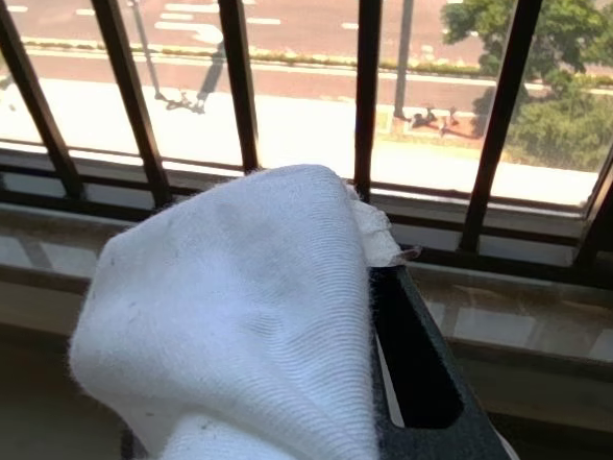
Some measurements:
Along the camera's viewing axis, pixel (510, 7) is 56.4 cm out.
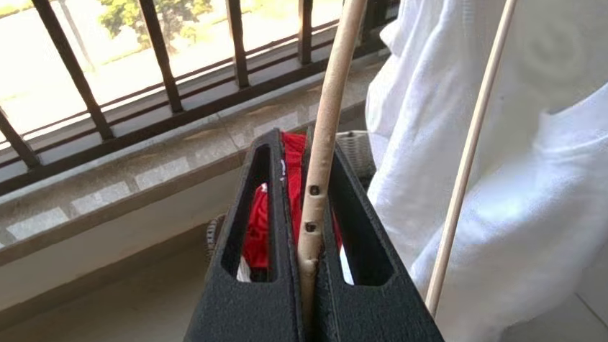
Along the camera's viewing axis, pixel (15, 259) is 72.0 cm out.
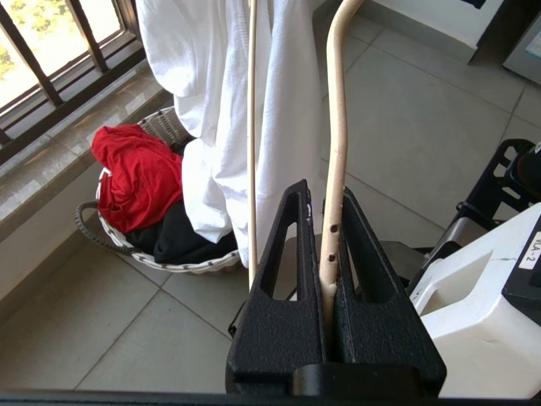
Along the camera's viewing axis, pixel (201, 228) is 63.9 cm out.
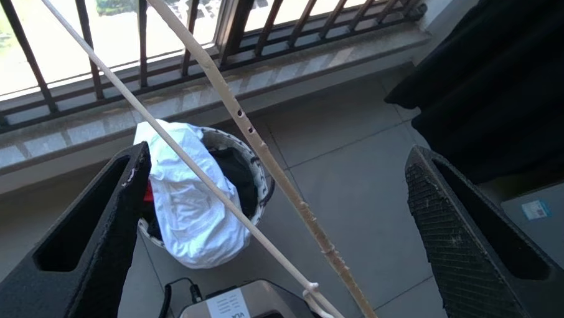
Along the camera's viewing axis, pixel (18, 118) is 99.6 cm out.
